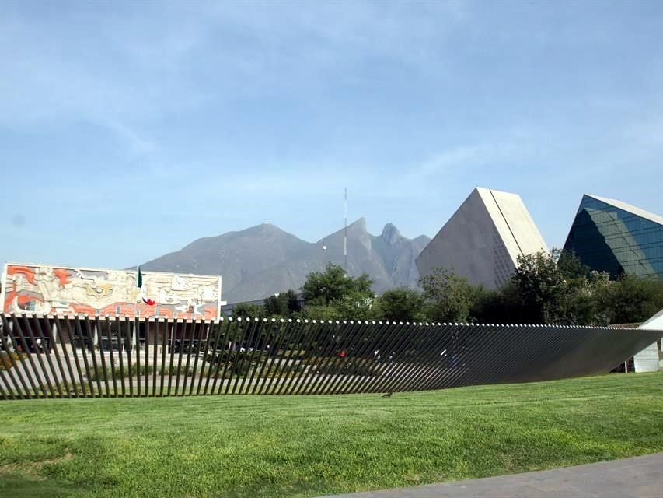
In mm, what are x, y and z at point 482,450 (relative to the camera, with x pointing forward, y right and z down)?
(6663, 1588, 2125)

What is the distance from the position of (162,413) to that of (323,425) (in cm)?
294

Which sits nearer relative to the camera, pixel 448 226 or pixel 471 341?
pixel 471 341

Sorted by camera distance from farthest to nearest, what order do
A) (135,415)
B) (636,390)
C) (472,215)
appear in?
(472,215), (636,390), (135,415)

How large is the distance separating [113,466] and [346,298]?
150ft

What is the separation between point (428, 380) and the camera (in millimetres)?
15684

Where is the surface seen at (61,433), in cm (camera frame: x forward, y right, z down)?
(660, -277, 189)

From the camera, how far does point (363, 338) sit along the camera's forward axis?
14041 mm

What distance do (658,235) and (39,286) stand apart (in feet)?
215

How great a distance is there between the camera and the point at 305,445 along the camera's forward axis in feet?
20.9

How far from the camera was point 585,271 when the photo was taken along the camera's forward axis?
47.9 meters

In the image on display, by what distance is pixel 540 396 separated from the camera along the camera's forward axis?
1133cm

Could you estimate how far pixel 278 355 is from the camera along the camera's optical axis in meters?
13.4

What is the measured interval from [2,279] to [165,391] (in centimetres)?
3609

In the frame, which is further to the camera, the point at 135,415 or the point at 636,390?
the point at 636,390

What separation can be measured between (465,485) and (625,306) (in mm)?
45679

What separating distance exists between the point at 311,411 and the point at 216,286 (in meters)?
43.6

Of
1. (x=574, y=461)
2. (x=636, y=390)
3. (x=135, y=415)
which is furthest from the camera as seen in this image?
(x=636, y=390)

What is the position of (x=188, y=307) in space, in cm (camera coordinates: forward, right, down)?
(4972, -1109, 456)

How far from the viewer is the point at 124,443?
614 cm

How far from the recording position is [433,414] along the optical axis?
26.7 ft

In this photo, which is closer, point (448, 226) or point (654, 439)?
point (654, 439)

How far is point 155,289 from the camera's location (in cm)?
4900
